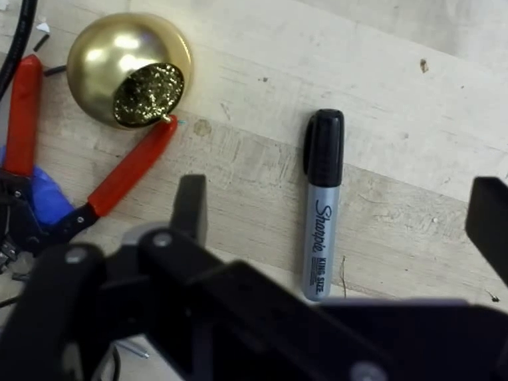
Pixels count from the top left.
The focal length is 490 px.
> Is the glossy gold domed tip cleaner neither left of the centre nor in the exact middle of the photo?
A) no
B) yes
A) no
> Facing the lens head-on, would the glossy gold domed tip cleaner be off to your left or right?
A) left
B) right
B) right
